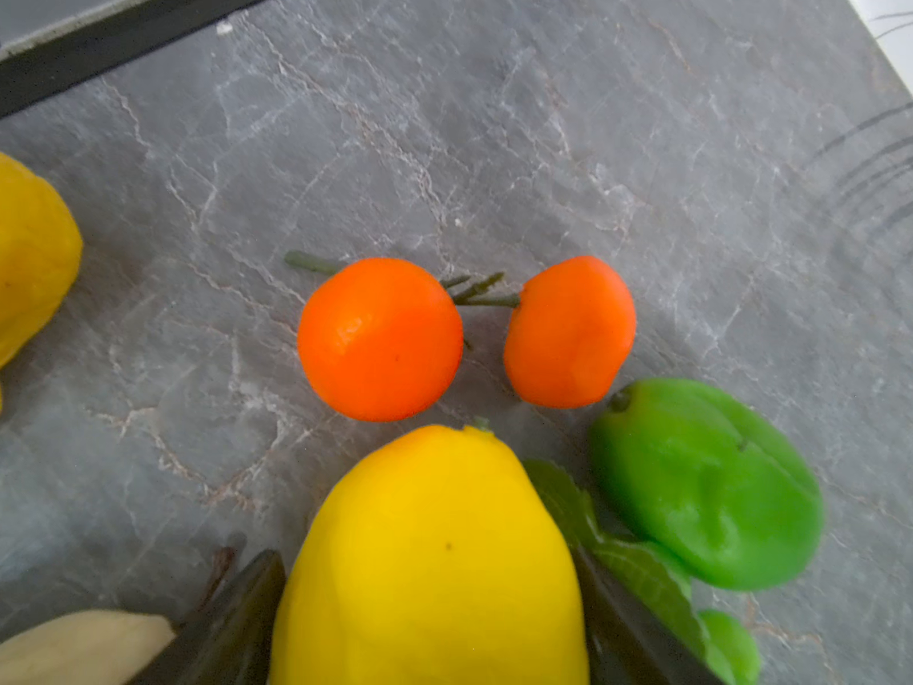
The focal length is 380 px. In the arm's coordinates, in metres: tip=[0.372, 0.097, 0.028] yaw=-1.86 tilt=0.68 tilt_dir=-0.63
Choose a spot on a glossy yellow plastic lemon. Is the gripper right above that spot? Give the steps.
Glossy yellow plastic lemon: at (428, 564)
Going straight down, the gripper lands at: (424, 570)
Gap right in the image: about -0.008 m
Gap up in the image: about 0.011 m
Image right, in the arm's axes = (cos(yaw), sin(yaw)) = (cos(-1.86), sin(-1.86)) = (-0.285, -0.958)
Image up, in the arm's axes = (-sin(yaw), cos(yaw)) = (0.958, -0.285)
Move = gap right * image right + gap up * image up = -0.008 * (-0.285, -0.958) + 0.011 * (0.958, -0.285) = (0.013, 0.005) m
Goal = tip + move = (0.372, 0.097) + (0.013, 0.005) = (0.385, 0.102) m
Distance to move = sqrt(0.013^2 + 0.005^2) = 0.014 m
Lined up (within 0.02 m)? 0.014 < 0.02, so yes
